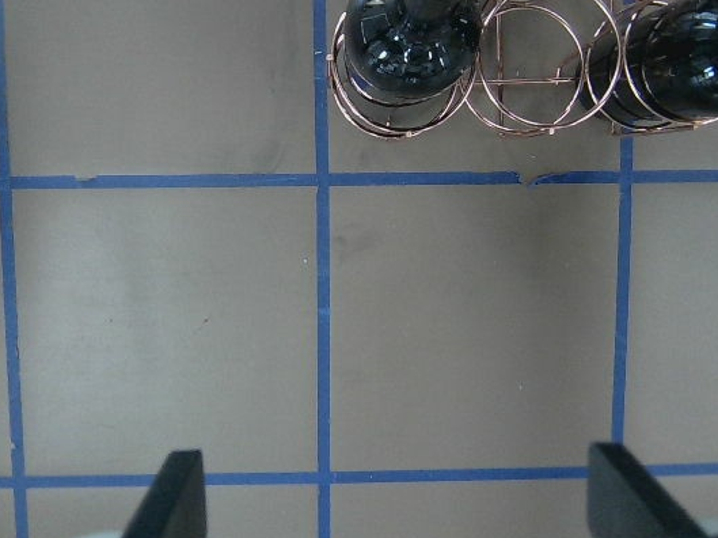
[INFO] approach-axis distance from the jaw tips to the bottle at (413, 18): 0.135 meters
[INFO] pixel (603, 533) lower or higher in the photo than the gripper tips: lower
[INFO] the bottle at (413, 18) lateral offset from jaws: right: 0.018 meters
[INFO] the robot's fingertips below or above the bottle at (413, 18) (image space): below
